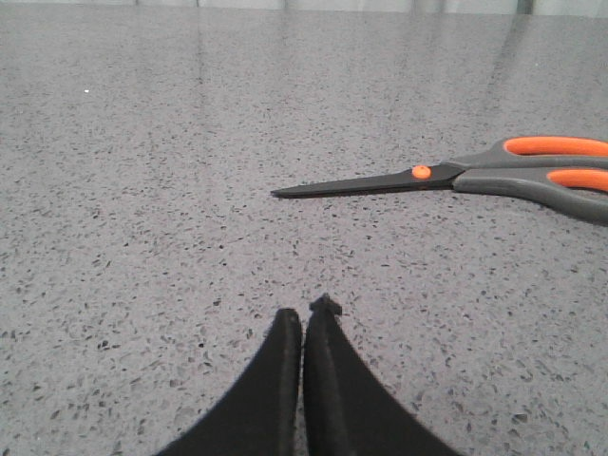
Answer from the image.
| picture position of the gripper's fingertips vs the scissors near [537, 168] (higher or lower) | Lower |
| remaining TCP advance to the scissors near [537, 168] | 14.8 cm |
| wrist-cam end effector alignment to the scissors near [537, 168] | Right: 12.8 cm, up: 0.3 cm |
